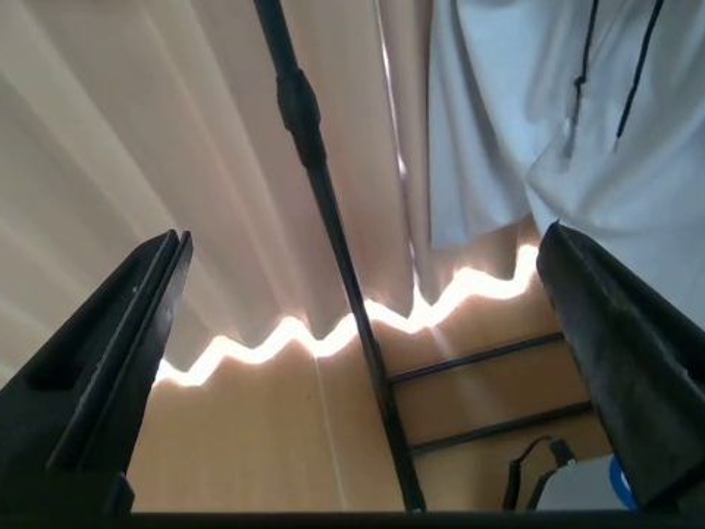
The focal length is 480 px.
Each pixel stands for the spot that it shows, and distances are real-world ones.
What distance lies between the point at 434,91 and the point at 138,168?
15.10 inches

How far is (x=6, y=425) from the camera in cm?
8.6

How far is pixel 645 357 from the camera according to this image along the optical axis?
0.110m

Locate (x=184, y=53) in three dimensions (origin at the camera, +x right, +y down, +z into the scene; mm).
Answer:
(-174, -219, 485)

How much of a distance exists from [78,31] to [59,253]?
37.0cm

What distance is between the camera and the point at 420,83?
1.876 feet

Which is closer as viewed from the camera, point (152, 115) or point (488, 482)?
point (152, 115)

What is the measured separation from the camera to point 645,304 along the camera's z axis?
0.396ft

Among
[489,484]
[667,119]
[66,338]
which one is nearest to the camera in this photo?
[66,338]

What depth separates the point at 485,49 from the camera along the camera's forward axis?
19.44 inches

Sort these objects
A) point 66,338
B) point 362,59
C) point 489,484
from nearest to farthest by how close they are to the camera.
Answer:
1. point 66,338
2. point 362,59
3. point 489,484

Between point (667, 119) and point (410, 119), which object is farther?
point (410, 119)

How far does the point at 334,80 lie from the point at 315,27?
6.6 centimetres

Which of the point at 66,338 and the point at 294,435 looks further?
the point at 294,435

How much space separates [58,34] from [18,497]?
20.55 inches

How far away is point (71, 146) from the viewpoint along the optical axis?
0.562 meters

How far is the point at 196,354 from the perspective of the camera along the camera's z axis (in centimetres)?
106.0

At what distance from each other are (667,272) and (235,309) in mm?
697

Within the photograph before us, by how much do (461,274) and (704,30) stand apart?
788mm

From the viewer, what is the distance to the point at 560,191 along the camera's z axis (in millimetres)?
560

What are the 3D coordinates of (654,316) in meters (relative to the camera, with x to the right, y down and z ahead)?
(0.073, 0.013, 0.118)

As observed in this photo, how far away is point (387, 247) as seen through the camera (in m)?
0.826

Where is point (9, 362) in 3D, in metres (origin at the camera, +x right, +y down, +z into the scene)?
(-0.693, 0.198, 0.924)
